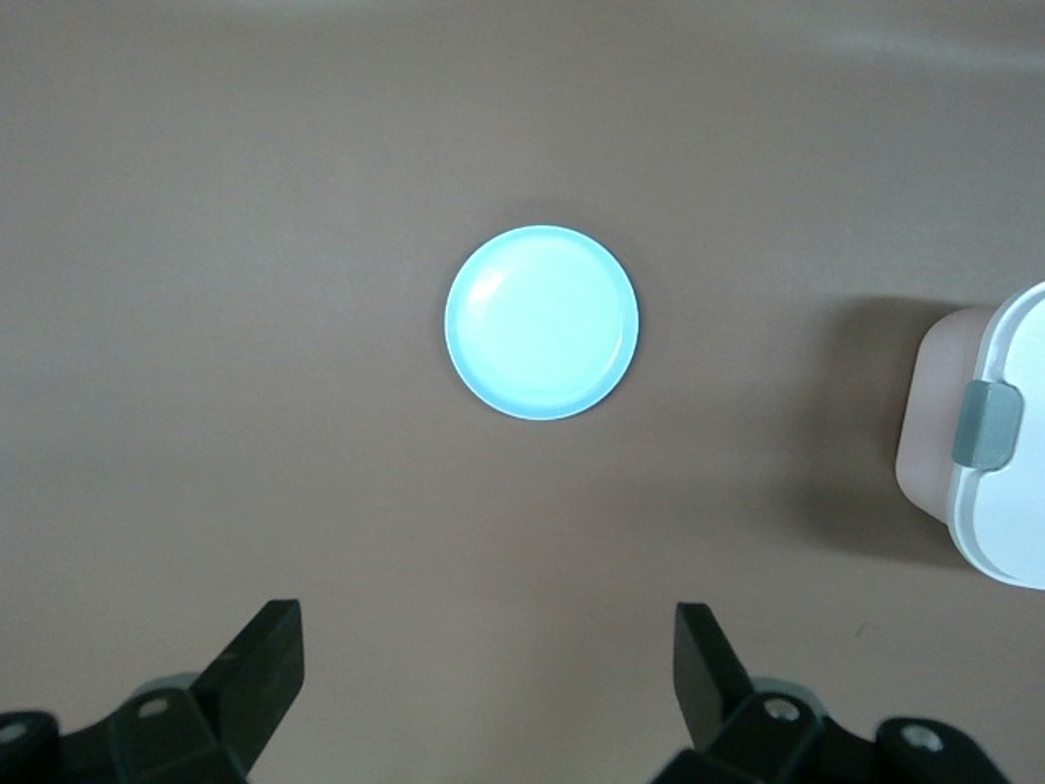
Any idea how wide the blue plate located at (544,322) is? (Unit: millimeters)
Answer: roughly 187 millimeters
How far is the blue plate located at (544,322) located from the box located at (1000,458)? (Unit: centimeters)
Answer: Best guess: 38.6 centimeters.
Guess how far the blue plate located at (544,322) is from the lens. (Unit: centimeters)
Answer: 61.8 centimeters, roughly.
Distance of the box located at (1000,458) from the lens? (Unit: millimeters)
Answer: Looks like 465 millimeters.
